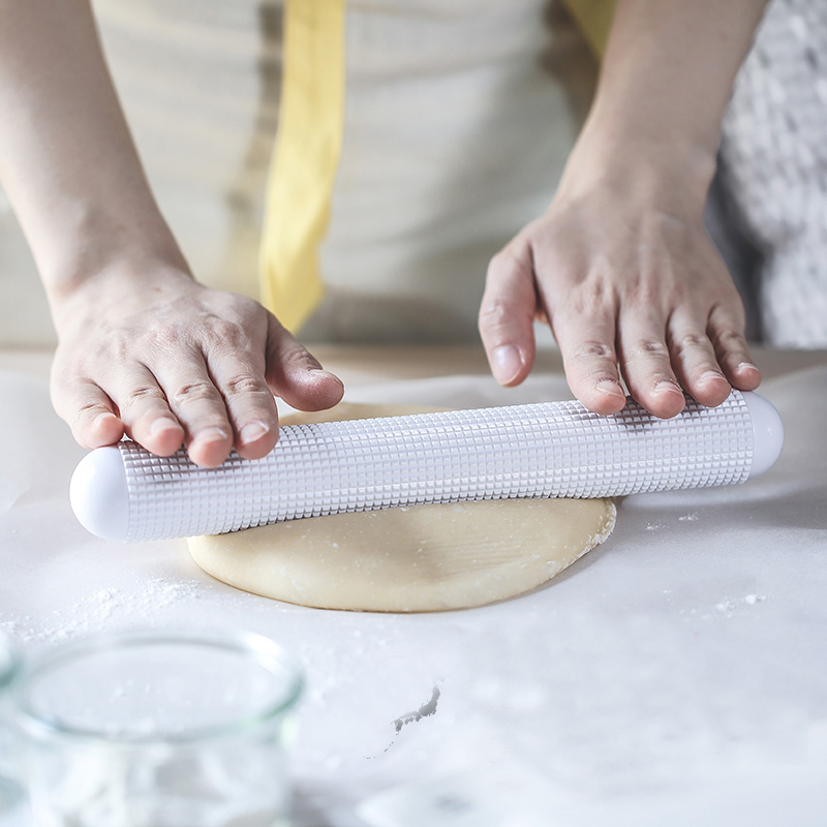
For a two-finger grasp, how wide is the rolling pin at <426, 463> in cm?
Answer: 3.8 cm
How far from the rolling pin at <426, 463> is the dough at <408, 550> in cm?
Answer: 4.1 cm
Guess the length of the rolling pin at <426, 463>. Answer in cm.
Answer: 32.1 cm
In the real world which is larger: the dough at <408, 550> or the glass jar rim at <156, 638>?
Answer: The dough
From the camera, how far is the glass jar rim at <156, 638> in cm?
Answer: 46.5 cm
